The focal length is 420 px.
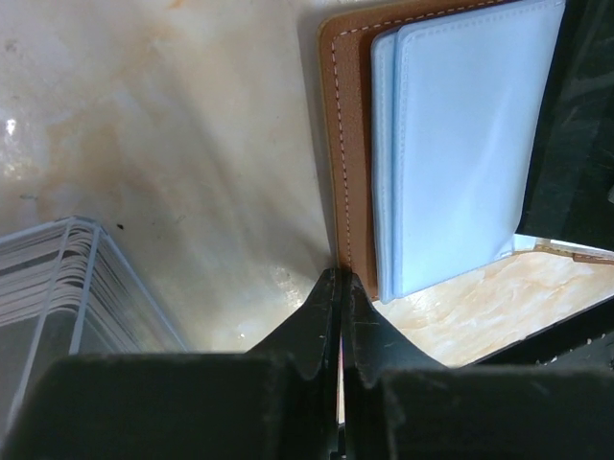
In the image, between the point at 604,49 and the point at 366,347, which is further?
the point at 604,49

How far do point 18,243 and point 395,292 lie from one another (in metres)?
0.113

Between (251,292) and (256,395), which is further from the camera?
(251,292)

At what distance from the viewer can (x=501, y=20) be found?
102 mm

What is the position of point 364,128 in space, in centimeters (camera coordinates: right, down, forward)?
(1.6, -2.7, 11.2)

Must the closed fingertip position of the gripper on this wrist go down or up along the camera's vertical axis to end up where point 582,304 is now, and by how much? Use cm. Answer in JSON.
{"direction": "down", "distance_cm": 2.2}

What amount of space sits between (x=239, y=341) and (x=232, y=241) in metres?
0.047

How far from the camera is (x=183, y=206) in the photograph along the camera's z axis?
0.390 ft

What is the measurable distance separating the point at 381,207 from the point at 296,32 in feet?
0.178

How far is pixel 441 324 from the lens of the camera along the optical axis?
189 millimetres

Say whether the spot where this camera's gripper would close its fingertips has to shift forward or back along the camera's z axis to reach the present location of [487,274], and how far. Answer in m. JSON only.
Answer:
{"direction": "forward", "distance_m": 0.027}

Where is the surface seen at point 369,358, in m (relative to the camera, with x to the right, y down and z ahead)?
(0.011, 0.023, 0.073)

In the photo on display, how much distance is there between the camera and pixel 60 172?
0.344ft

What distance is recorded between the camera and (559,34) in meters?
0.109

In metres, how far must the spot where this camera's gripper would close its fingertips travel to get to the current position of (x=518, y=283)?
0.095

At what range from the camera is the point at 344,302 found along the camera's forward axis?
0.364ft

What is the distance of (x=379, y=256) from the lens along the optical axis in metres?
0.139

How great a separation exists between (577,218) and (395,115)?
0.276 feet

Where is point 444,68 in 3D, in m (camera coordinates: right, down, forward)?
(0.036, -0.042, 0.104)

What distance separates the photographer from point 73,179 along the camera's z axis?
106mm

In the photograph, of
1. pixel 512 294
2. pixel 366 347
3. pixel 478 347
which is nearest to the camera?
pixel 366 347

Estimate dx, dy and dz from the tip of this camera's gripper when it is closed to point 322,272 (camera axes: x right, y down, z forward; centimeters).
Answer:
(-0.6, -0.5, -0.8)

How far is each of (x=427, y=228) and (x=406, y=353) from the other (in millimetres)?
64

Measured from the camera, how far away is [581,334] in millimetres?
245

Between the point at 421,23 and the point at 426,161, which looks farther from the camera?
the point at 426,161

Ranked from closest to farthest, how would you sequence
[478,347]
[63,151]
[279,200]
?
[63,151] < [279,200] < [478,347]

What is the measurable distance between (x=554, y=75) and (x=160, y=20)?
4.21 inches
